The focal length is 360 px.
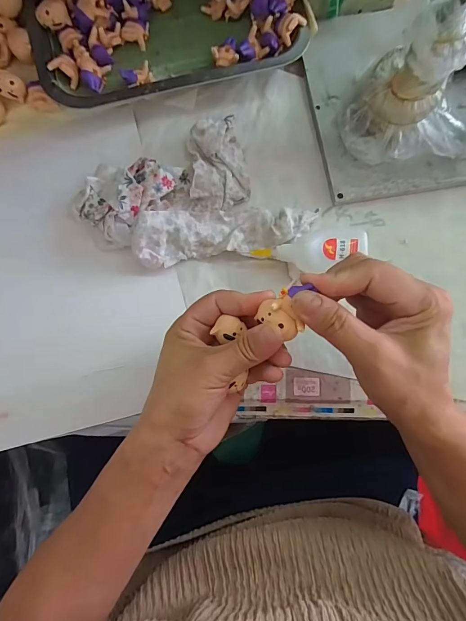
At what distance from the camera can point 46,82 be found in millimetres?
331

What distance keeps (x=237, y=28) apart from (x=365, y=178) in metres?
0.203

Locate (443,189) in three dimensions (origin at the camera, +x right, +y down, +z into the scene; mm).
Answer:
(210, -121, 357)

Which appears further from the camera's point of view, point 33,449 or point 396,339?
point 33,449

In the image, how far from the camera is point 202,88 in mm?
367

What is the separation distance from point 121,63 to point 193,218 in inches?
6.95

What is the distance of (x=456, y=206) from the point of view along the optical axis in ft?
1.166

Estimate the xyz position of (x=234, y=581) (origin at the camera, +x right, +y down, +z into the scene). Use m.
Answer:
(0.001, 0.228, 0.301)

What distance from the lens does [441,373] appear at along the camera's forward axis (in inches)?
8.32

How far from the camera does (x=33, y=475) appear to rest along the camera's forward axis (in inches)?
24.88

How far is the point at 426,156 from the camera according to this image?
1.142 feet

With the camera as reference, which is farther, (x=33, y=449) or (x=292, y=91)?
(x=33, y=449)

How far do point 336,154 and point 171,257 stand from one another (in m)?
0.191

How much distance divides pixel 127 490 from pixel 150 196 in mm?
242

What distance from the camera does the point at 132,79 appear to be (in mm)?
341

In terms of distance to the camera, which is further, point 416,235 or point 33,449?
point 33,449

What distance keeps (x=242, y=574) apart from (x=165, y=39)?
1.666ft

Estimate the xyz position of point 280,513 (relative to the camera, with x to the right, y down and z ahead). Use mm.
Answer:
(46, 196, 345)

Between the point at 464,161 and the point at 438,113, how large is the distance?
2.24 inches

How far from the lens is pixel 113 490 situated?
240mm

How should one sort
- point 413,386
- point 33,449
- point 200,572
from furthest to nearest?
point 33,449, point 200,572, point 413,386

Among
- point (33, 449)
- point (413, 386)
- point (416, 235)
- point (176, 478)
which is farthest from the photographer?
point (33, 449)

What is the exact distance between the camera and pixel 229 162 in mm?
346
